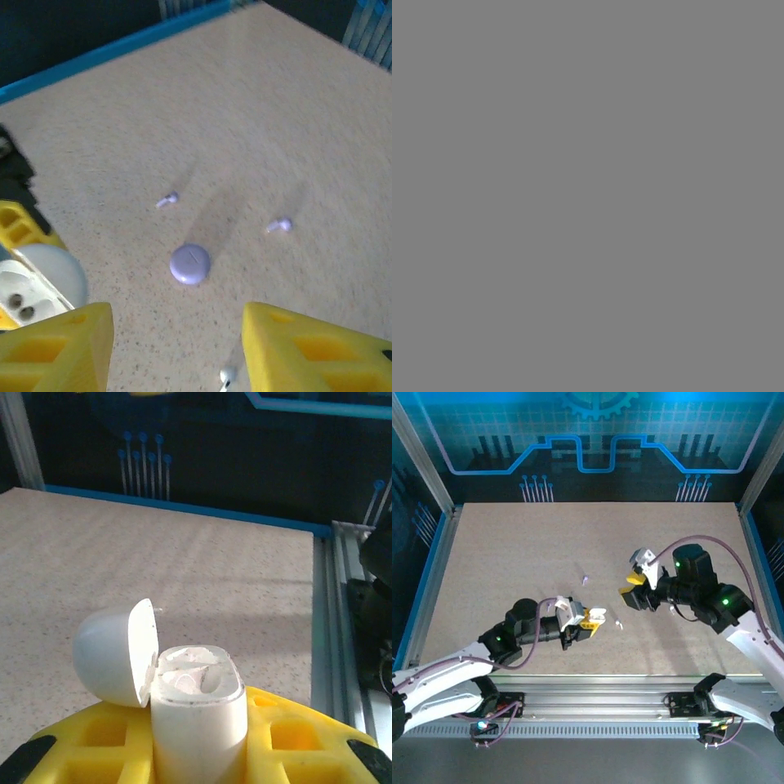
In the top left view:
**Question:** is the lilac round puck-like case at (189, 263) left of the jaws
(yes/no)
**Answer:** no

**Question:** What movement along the gripper's own three axes takes its tips to the white earbud at (224, 377)?
**Answer:** The fingertips need to go 2.0 inches to the right, 9.4 inches down and 5.7 inches forward.

**Question:** How far does the hand need to go straight ahead to be even with the lilac round puck-like case at (189, 263)?
**Answer:** Approximately 9.4 inches.

